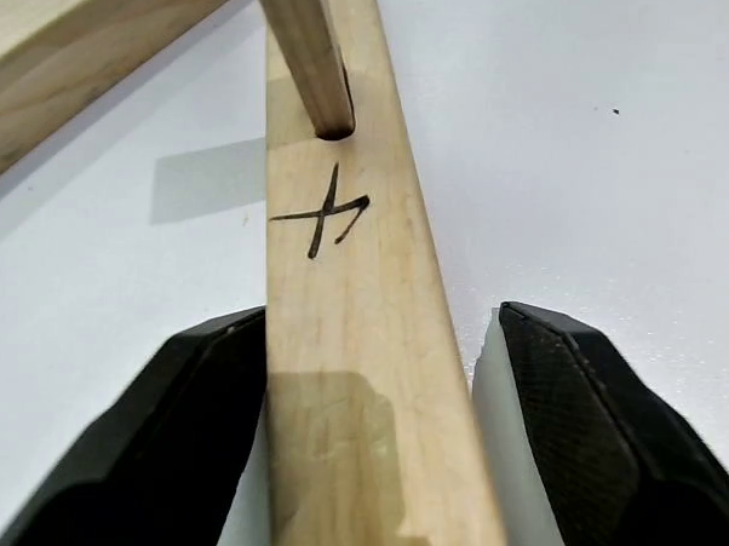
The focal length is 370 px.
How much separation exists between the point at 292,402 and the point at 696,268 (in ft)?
0.373

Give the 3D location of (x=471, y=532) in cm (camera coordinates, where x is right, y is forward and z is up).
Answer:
(1.8, 5.7, -4.2)

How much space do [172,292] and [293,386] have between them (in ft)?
0.208

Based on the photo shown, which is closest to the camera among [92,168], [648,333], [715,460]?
[715,460]

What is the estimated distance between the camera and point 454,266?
10.7 cm

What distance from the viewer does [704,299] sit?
9.5 centimetres

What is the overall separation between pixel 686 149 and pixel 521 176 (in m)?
0.054

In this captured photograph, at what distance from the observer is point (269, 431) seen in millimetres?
73

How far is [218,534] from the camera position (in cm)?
7.5

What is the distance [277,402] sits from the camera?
2.90 inches

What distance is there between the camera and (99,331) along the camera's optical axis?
0.114 metres

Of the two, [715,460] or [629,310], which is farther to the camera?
[629,310]

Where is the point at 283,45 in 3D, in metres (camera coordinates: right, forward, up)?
(-0.016, 0.076, 0.045)

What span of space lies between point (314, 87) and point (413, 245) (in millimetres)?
43

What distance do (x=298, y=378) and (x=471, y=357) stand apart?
0.046m

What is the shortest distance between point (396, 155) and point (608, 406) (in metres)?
0.071

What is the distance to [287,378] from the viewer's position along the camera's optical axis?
0.075 m

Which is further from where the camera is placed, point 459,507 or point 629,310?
point 629,310

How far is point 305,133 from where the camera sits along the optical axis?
10.3 cm

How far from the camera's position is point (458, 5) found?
0.155 metres

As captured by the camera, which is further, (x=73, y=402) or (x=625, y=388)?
(x=73, y=402)

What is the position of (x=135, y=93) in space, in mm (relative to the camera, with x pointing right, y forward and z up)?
(-92, 158, 72)

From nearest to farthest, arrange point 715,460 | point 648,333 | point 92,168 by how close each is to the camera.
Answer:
point 715,460, point 648,333, point 92,168
